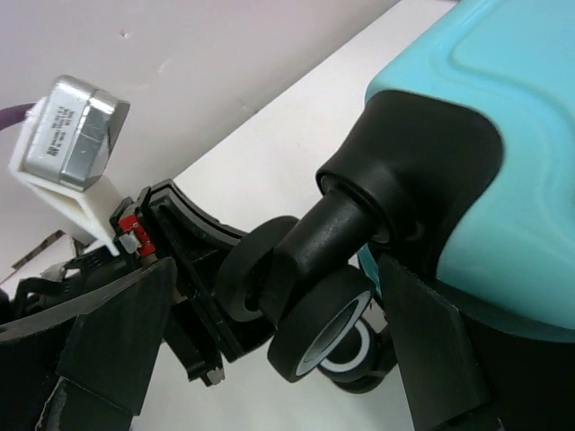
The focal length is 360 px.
How far from the camera would you say the surface at [247, 92] is?
608 mm.
How far from the camera would you say the surface at [367, 22] is?
655 mm.
How far from the camera would you say the surface at [198, 185] is?
536 mm.
How far from the camera would you say the surface at [303, 162] is?
480 mm.
How far from the camera would you say the surface at [171, 331] is?
179 mm.
